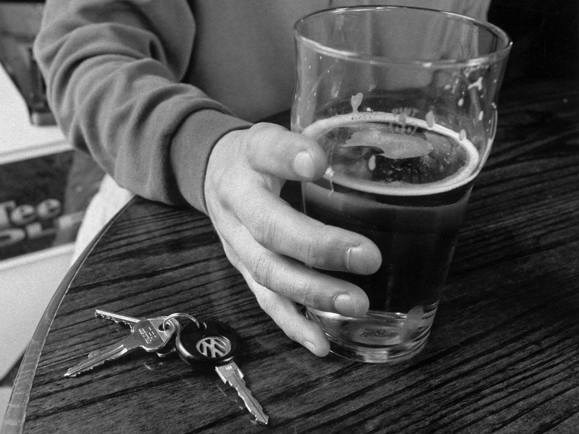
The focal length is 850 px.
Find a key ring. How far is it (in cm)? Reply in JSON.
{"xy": [183, 315], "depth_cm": 39.7}
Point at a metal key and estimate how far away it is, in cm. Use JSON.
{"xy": [134, 341], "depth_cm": 38.0}
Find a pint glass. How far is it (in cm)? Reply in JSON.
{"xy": [395, 154], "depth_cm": 35.2}
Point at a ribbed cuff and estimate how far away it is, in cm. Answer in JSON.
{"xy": [198, 150], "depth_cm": 47.3}
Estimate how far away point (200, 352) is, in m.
0.372
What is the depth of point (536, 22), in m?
0.562
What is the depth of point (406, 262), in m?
0.361
